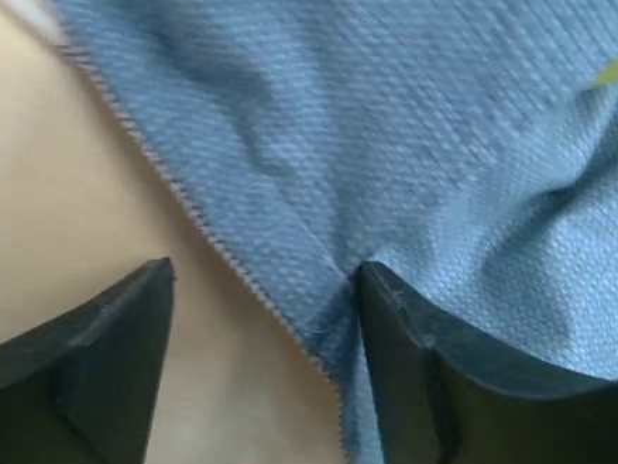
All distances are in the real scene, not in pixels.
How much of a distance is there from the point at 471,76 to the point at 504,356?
5.8 centimetres

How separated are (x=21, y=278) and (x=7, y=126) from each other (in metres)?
0.04

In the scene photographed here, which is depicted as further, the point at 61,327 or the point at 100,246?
the point at 100,246

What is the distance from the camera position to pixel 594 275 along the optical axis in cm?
17.5

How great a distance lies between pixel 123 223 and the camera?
145 millimetres

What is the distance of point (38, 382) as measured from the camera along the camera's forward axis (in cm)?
7.2

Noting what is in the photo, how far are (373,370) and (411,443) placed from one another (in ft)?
0.12

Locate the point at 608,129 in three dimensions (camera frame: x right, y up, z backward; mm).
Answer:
(94, 32, -174)

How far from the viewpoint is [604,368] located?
6.87 inches

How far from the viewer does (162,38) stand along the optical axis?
0.421 ft

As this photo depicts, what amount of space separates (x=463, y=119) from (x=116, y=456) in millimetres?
96

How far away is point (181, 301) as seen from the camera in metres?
0.15

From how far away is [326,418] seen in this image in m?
0.18

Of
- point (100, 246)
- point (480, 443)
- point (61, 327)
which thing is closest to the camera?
point (480, 443)

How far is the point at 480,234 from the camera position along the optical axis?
173 millimetres

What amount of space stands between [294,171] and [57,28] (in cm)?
6.8

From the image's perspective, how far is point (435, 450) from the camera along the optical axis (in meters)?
0.08

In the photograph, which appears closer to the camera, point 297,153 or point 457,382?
point 457,382

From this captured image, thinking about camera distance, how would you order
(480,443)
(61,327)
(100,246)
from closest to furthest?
(480,443), (61,327), (100,246)

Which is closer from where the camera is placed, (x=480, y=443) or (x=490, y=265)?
(x=480, y=443)

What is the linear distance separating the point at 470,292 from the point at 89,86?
5.03 inches

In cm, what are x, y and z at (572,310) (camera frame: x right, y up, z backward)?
(8.1, -2.4, -17.4)

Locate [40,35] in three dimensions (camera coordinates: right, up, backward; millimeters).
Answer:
(-66, 48, -130)
